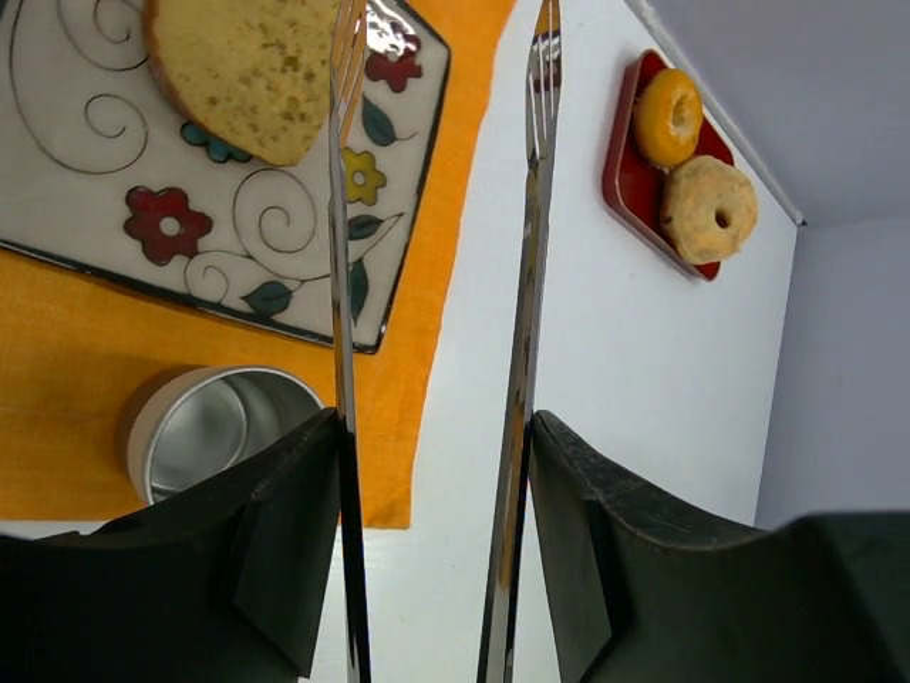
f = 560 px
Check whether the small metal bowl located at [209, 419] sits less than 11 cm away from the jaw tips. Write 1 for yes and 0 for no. 0
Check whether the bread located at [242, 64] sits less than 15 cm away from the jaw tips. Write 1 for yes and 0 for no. 0
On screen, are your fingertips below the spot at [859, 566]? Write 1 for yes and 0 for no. 0
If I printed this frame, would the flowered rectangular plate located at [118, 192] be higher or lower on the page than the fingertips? higher
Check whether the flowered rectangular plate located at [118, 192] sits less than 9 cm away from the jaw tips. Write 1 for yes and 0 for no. 0
